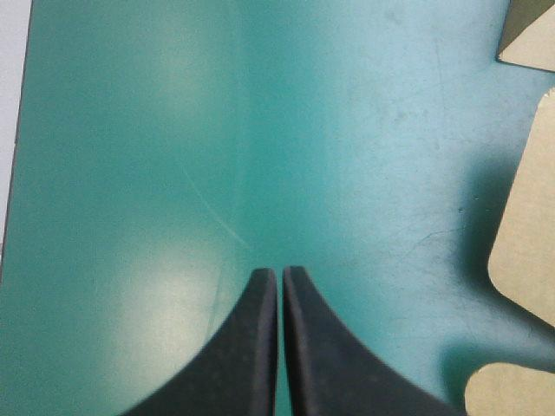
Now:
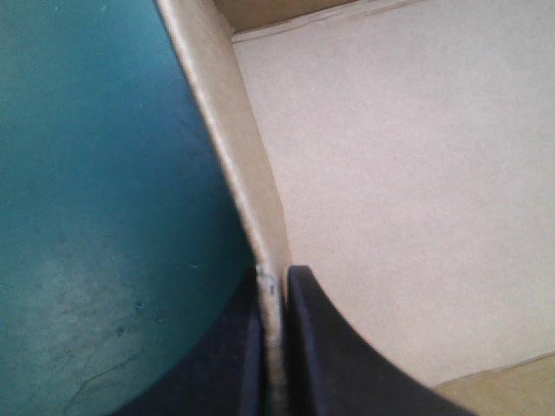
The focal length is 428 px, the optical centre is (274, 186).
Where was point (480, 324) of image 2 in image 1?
out of view
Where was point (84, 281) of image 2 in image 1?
[446, 176]
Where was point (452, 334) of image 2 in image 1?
out of view
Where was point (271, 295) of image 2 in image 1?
moved
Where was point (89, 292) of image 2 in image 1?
[447, 183]
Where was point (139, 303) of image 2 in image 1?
[474, 197]
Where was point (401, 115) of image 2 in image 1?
out of view
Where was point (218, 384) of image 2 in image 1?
on the gripper
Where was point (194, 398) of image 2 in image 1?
on the gripper
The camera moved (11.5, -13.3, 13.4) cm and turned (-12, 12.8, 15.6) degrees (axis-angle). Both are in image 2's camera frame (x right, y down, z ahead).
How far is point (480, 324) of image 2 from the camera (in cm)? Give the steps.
Same point in image 1: out of view, so can't triangulate
Estimated depth ≈ 18.7 cm
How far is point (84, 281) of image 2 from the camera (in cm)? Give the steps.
Same point in image 1: (446, 176)
Lens distortion: small
Without the rotation = (446, 176) rotated by (12, -12.8, -15.6) degrees = (327, 56)
Parallax in x = 327 - 84 = 243 px
Pixels from centre = 327 - 274 = 53 px
Depth = (focal length × move right - pixels from centre × move ahead) / parallax = (428 × 11.5 - 53 × 13.4) / 243 = (4922 - 710.2) / 243 = 4211.8 / 243 = 17.3 cm
